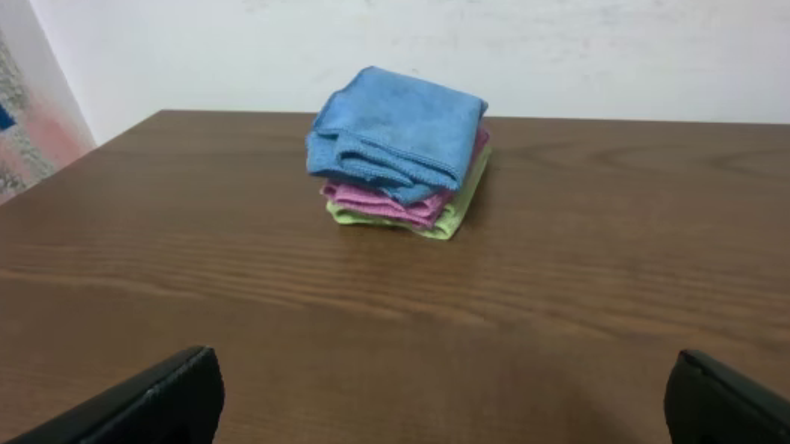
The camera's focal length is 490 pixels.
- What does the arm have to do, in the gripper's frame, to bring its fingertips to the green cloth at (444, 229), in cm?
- Shift 0.3 cm to the right, 12.6 cm down and 28.1 cm forward.
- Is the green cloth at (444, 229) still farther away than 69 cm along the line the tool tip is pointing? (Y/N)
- N
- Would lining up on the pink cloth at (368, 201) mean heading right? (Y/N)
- N
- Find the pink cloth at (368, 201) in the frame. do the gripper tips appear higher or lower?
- In the frame, the gripper tips appear lower than the pink cloth at (368, 201).
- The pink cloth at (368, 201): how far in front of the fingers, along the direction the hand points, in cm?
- Around 28.1 cm to go.
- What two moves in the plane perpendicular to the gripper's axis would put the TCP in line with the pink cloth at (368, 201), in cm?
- In gripper coordinates, pointing the fingers straight at the pink cloth at (368, 201) calls for a shift of 5.8 cm to the left and 10.0 cm down.
